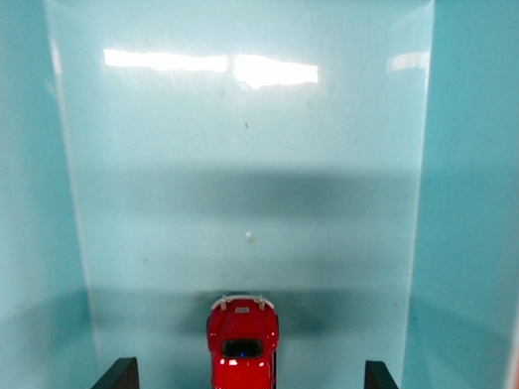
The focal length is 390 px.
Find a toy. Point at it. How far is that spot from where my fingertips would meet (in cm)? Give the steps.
Where the fingertips would meet: at (255, 370), depth ≈ 16.4 cm
Toy: at (241, 321), depth ≈ 23.2 cm
Ahead = object depth - fingertip depth = 23.2 - 16.4 = 6.8 cm
Right of the fingertips ≈ -1.2 cm
Down from the fingertips ≈ -0.5 cm
Straight-line distance = sqrt(ahead^2 + right^2 + down^2) = sqrt(6.8^2 + (-1.2)^2 + (-0.5)^2) = 6.9 cm
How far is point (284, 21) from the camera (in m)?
0.220
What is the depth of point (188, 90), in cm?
22.6
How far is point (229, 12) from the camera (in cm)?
21.7
